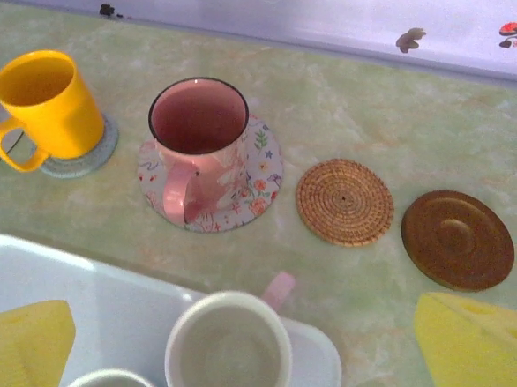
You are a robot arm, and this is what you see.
Vertical direction of the yellow cup from the grey coaster @ (59, 168) in the frame: up
Moving the grey coaster @ (59, 168) over to the wicker coaster @ (345, 204) requires a horizontal shift in the frame to the right.
The side of the image the handle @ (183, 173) must move toward to reach the wicker coaster @ (345, 204) is the right.
Left/right direction to push the yellow cup to the white tray @ (125, 312): right.
In distance from the camera, the handle compared with the grey coaster @ (59, 168) is closer.
Looking at the image, the grey coaster @ (59, 168) is positioned relative to the white tray @ (125, 312) in this vertical direction: up.
In this shot, the vertical image direction of the handle with respect to the white tray @ (125, 312) is up.
